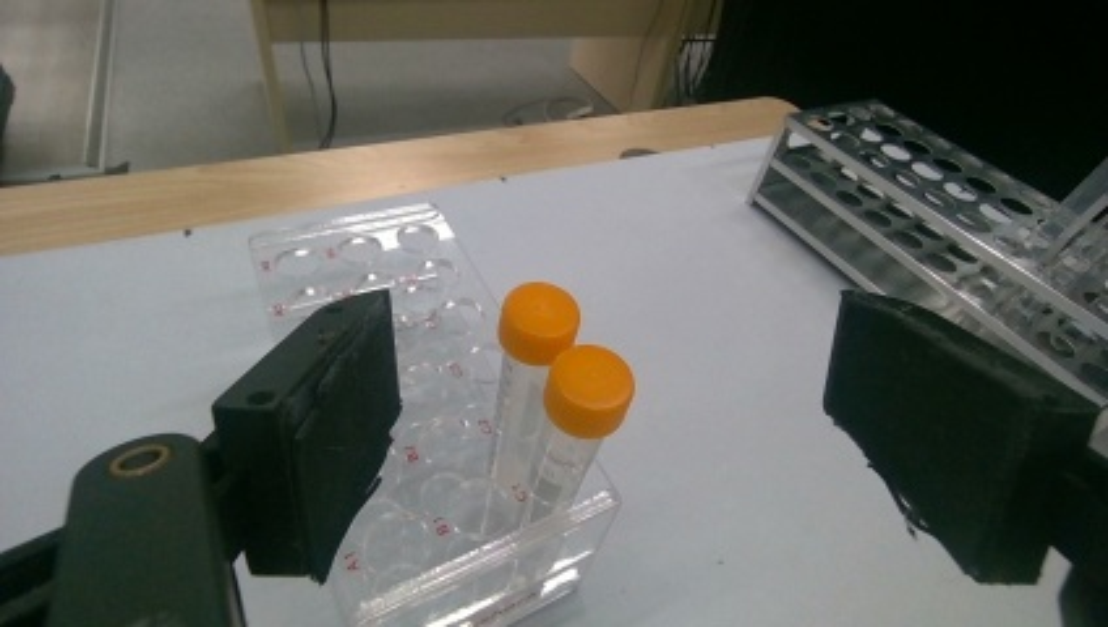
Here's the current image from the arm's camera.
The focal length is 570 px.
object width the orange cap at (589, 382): 19mm
